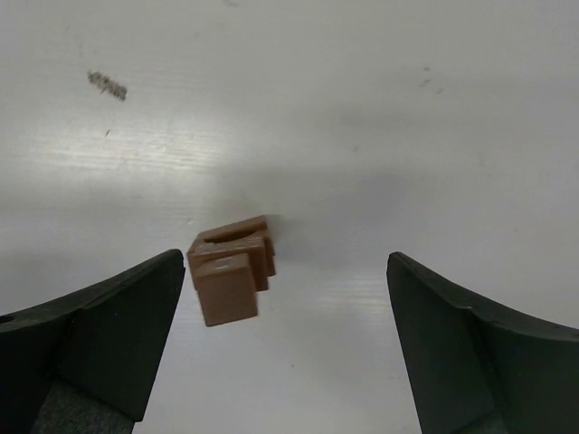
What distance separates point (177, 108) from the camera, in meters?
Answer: Point (177, 108) sits about 0.284 m away.
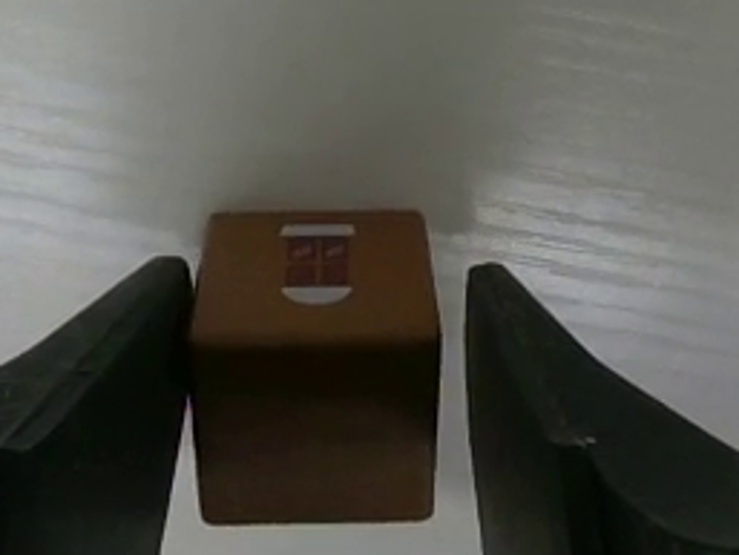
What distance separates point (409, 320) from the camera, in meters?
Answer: Point (409, 320) sits about 0.134 m away.
